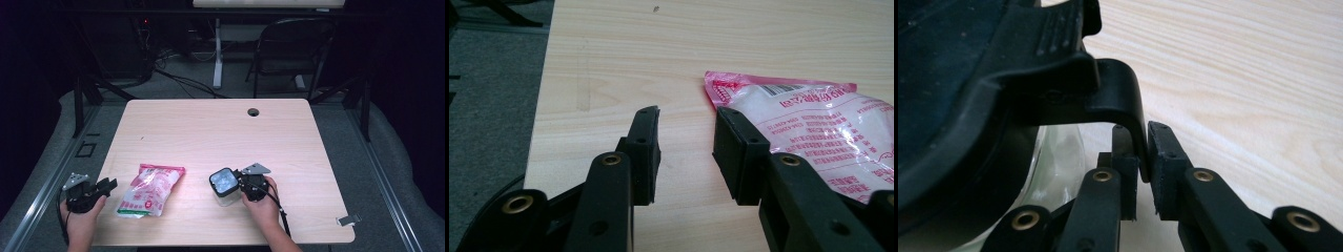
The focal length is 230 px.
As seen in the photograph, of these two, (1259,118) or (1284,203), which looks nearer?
(1284,203)

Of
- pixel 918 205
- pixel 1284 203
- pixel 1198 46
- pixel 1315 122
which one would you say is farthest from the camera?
pixel 1198 46

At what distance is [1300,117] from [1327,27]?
115mm

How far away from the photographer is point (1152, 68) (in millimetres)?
172

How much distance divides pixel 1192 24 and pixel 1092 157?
6.10 inches

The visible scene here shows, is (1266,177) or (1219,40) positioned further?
(1219,40)

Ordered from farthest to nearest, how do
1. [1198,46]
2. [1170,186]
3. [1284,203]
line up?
[1198,46], [1284,203], [1170,186]

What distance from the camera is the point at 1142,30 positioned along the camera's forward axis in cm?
19.5

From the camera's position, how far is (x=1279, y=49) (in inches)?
7.30

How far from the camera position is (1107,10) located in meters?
0.209

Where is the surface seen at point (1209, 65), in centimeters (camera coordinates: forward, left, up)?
(17.5, -6.9, 4.6)

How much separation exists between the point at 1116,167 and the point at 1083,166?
1.61 inches

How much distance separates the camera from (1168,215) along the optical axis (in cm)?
7.6

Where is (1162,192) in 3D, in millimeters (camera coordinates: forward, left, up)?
(73, -14, -22)

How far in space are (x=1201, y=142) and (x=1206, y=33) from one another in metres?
0.107

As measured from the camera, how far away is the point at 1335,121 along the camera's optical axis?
15.0 centimetres

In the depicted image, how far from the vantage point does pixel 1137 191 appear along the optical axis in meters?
0.115

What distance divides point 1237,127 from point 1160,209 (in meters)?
0.098

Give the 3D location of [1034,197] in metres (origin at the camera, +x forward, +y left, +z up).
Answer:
(0.098, 0.037, -0.031)

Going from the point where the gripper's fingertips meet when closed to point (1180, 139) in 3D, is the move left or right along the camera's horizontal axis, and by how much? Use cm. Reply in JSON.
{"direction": "right", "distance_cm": 2.8}

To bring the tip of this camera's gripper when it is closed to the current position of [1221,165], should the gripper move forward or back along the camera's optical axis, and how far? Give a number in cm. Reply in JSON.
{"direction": "forward", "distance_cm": 2.1}

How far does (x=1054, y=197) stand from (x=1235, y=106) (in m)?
0.129

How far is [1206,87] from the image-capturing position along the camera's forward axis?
0.536 ft

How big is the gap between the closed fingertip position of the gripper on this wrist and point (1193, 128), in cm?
5.1

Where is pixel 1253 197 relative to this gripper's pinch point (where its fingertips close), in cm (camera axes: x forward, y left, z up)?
(1.2, -6.4, -3.2)

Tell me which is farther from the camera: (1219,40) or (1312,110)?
(1219,40)

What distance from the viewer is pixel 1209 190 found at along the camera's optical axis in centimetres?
6.3
